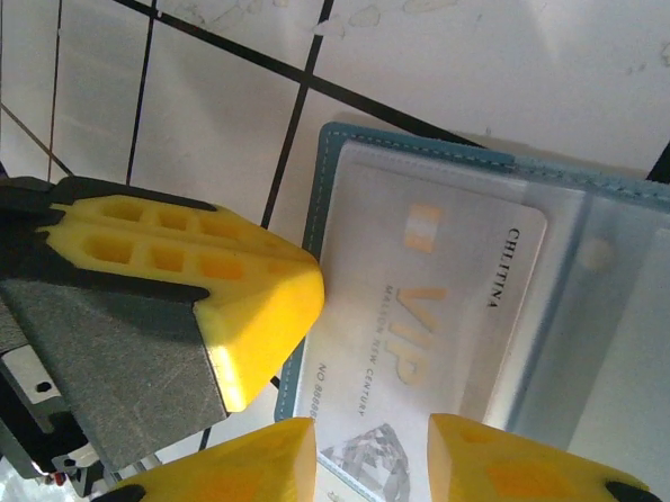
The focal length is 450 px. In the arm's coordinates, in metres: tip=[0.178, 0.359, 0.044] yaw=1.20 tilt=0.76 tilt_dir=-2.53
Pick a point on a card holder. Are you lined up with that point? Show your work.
Card holder: at (417, 220)
Spot straight below the gripper: (425, 407)
Gap right in the image ~ -0.002 m
Gap up in the image ~ 0.046 m
Image right, in the arm's axes = (cos(yaw), sin(yaw)) = (cos(1.20), sin(1.20)) = (0.362, 0.932)
Image up, in the arm's axes = (-sin(yaw), cos(yaw)) = (-0.932, 0.362)
Move = gap right * image right + gap up * image up = -0.002 * (0.362, 0.932) + 0.046 * (-0.932, 0.362) = (-0.044, 0.015) m
Target = tip + move = (0.178, 0.359) + (-0.044, 0.015) = (0.134, 0.374) m
Distance to move = sqrt((-0.044)**2 + 0.015**2) = 0.046 m
Lined up (within 0.02 m)? 0.046 >= 0.02, so no
